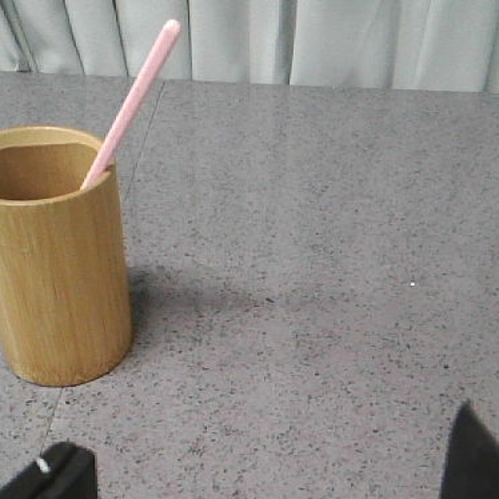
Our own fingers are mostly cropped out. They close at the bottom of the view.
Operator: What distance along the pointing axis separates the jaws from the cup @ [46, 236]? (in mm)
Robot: About 218 mm, forward only.
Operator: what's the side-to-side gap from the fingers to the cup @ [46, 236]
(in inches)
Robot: I'd say 4.2 in to the left.
